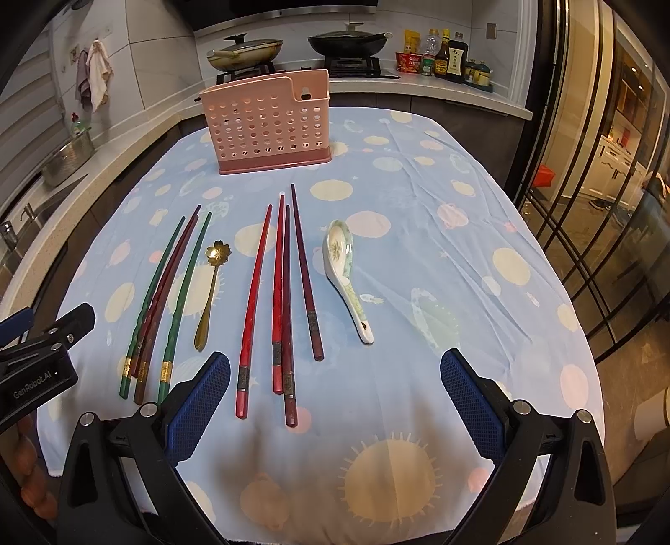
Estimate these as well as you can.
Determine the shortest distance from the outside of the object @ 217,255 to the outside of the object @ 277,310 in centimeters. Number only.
5

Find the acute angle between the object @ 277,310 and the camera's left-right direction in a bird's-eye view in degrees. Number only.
84

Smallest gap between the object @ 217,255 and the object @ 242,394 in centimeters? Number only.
3

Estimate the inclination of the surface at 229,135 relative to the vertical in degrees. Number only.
1

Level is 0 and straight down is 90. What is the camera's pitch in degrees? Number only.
51

